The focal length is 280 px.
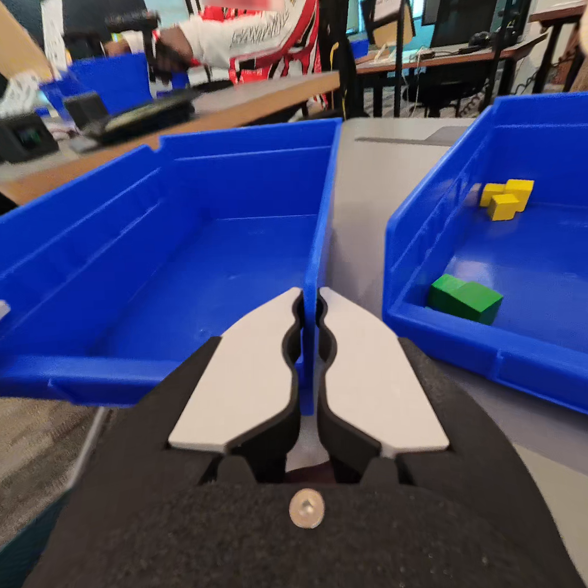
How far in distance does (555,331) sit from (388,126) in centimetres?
63.7

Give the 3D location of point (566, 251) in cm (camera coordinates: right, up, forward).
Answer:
(25.2, 3.8, 25.0)

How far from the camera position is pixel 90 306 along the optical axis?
0.244 meters

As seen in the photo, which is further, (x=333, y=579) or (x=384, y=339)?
(x=384, y=339)

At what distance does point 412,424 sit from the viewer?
0.210 ft

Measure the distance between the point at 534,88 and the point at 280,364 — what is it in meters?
2.735

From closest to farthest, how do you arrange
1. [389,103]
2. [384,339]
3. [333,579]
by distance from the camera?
[333,579]
[384,339]
[389,103]

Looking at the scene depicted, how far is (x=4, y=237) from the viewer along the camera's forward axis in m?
0.198

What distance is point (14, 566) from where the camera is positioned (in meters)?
0.182

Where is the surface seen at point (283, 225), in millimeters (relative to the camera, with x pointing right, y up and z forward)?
(-10, 81, 352)

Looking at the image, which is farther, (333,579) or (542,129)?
(542,129)

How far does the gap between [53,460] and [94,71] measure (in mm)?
1233

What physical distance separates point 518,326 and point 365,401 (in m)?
0.198

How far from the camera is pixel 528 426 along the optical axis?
0.150 meters

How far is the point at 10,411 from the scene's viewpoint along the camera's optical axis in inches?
48.39

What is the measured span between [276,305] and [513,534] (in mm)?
88

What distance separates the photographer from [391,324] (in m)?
0.175

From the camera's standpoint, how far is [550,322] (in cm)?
19.8

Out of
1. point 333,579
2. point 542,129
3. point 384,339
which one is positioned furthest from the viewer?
point 542,129

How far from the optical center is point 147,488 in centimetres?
5.5

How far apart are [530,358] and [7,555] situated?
0.344m

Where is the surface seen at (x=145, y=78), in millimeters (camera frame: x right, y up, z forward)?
(-423, 619, 900)

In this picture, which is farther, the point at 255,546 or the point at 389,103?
the point at 389,103
